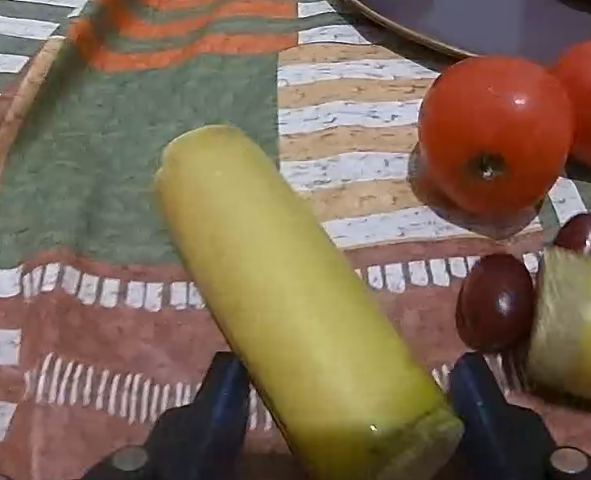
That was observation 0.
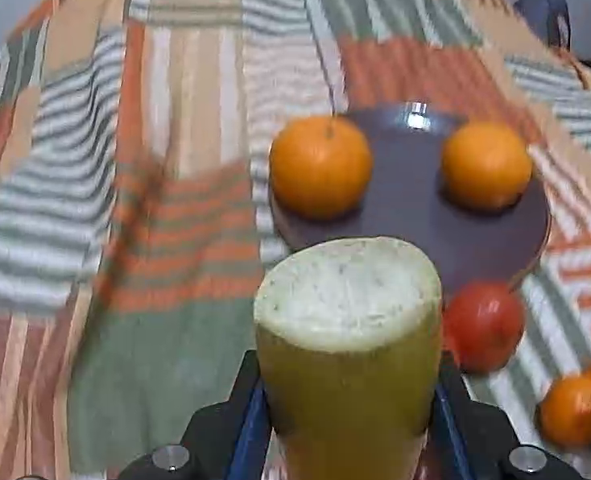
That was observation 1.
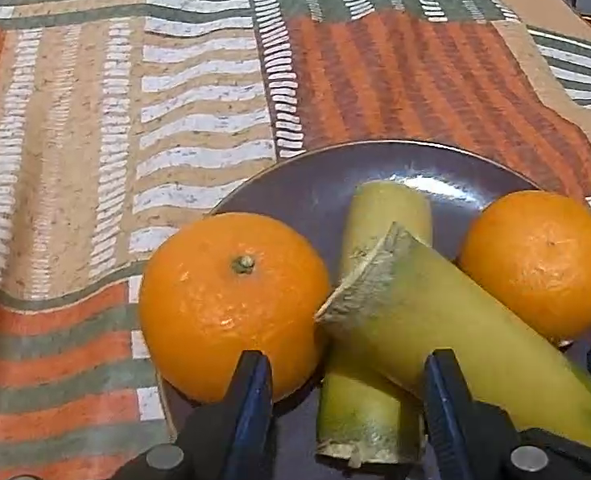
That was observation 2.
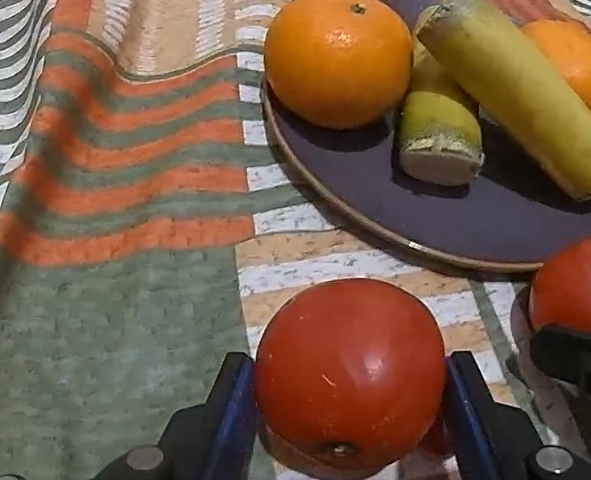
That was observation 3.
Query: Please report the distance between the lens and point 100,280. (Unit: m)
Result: 0.173 metres.
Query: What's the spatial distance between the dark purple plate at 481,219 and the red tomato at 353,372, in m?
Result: 0.121 metres.
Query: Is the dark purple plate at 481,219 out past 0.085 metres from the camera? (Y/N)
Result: Y.
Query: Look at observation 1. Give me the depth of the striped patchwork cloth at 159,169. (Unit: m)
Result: 0.336 metres.
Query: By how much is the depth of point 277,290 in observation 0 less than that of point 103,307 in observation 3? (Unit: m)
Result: 0.054 metres.
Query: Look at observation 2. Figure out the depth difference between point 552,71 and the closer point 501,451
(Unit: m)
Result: 0.246 metres.
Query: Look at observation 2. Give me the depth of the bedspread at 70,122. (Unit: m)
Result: 0.261 metres.
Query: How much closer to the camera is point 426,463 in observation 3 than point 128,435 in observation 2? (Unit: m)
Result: 0.028 metres.
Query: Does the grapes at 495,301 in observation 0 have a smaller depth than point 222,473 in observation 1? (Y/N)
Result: N.
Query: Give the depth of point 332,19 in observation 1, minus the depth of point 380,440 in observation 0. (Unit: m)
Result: 0.409 metres.
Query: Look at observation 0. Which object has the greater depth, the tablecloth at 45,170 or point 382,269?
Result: The tablecloth at 45,170.
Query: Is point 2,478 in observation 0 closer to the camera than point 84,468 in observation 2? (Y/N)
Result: Y.
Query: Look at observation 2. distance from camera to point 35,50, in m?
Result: 0.270 metres.
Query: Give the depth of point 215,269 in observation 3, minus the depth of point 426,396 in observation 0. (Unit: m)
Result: 0.082 metres.
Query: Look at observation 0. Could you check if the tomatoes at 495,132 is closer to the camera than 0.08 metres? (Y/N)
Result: N.
